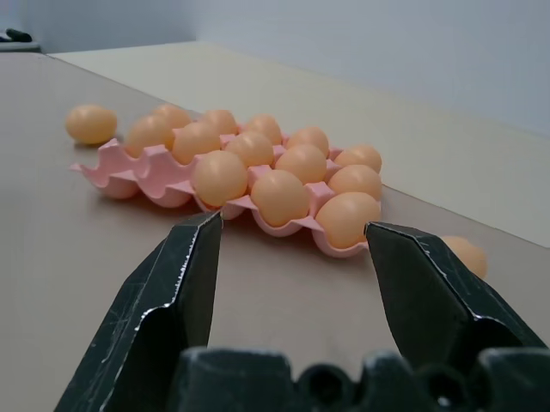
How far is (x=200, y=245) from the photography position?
2.85 inches

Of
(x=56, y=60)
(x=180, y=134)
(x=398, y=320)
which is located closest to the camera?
(x=398, y=320)

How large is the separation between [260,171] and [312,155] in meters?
0.045

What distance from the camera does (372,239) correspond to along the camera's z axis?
0.320 feet

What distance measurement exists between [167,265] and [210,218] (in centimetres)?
2.2

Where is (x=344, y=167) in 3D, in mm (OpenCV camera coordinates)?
(64, -32, 295)

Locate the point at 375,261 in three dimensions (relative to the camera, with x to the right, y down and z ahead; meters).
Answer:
(0.030, 0.016, 0.098)

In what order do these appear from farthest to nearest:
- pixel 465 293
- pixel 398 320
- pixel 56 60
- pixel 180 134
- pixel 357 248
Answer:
pixel 56 60 → pixel 180 134 → pixel 357 248 → pixel 398 320 → pixel 465 293

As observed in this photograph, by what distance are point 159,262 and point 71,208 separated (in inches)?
9.31

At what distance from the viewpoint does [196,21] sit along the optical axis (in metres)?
0.838

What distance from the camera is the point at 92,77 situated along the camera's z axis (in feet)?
1.863

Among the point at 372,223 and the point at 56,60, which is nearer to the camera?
the point at 372,223

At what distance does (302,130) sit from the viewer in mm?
320

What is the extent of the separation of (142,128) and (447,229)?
0.907 ft

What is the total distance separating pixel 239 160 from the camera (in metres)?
0.256

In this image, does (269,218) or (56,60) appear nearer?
(269,218)

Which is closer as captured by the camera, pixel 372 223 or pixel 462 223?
pixel 372 223

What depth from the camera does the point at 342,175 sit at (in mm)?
265

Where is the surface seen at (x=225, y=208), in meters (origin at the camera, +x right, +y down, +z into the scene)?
(-0.031, 0.002, 0.235)

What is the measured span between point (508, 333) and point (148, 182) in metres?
0.245

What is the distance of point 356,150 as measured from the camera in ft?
1.000

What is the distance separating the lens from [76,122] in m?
0.327
